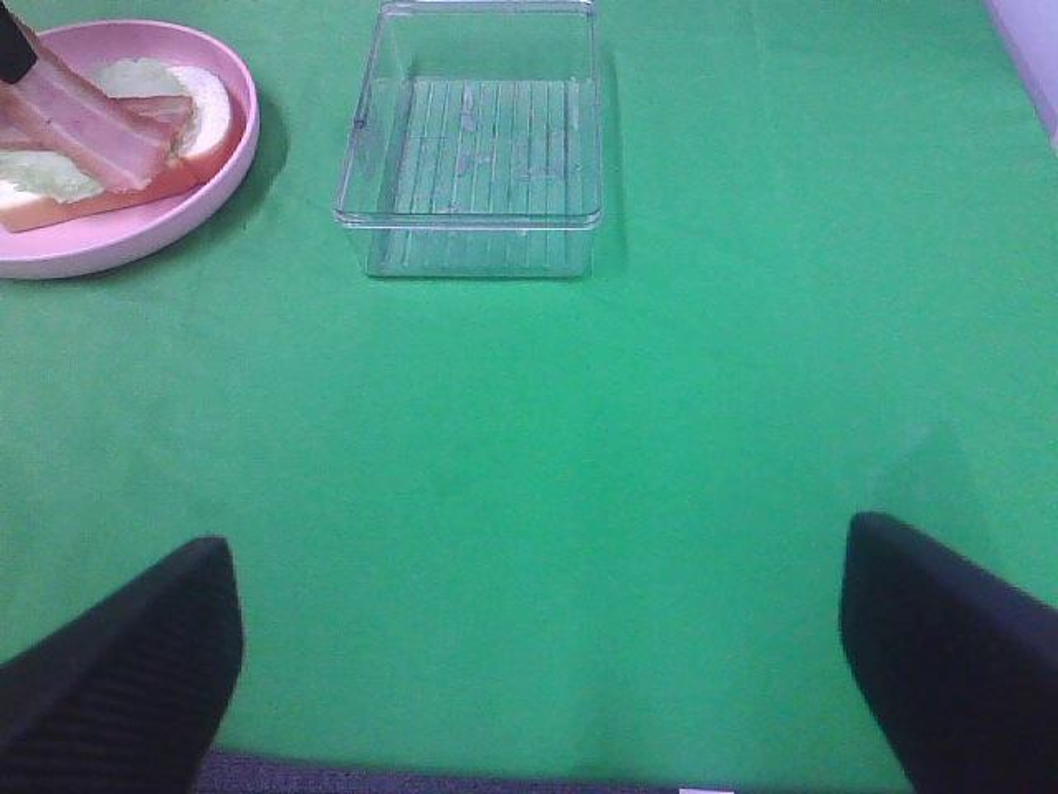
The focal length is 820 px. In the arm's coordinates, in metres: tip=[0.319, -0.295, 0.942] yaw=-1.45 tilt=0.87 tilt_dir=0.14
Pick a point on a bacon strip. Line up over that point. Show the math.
Bacon strip: pixel (119, 148)
Spot straight below the gripper: (526, 731)
Gap right in the image ≈ -0.224 m
Gap up in the image ≈ 0.297 m
Image right, in the arm's axes = (cos(yaw), sin(yaw)) = (cos(-1.45), sin(-1.45)) = (0.121, -0.993)
Image up, in the arm's axes = (-sin(yaw), cos(yaw)) = (0.993, 0.121)
Move = gap right * image right + gap up * image up = -0.224 * (0.121, -0.993) + 0.297 * (0.993, 0.121) = (0.268, 0.258) m
Goal = tip + move = (0.319, -0.295) + (0.268, 0.258) = (0.587, -0.037) m
Distance to move = sqrt(0.268^2 + 0.258^2) = 0.372 m
Lined up to begin with (within 0.02 m)? 0.372 >= 0.02, so no
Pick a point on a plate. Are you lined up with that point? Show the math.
Plate: pixel (93, 243)
Spot straight below the gripper: (526, 731)
Gap right in the image ≈ -0.220 m
Gap up in the image ≈ 0.229 m
Image right, in the arm's axes = (cos(yaw), sin(yaw)) = (cos(-1.45), sin(-1.45)) = (0.121, -0.993)
Image up, in the arm's axes = (-sin(yaw), cos(yaw)) = (0.993, 0.121)
Move = gap right * image right + gap up * image up = -0.220 * (0.121, -0.993) + 0.229 * (0.993, 0.121) = (0.201, 0.246) m
Goal = tip + move = (0.319, -0.295) + (0.201, 0.246) = (0.520, -0.049) m
Distance to move = sqrt(0.201^2 + 0.246^2) = 0.318 m
Lined up (within 0.02 m)? 0.318 >= 0.02, so no
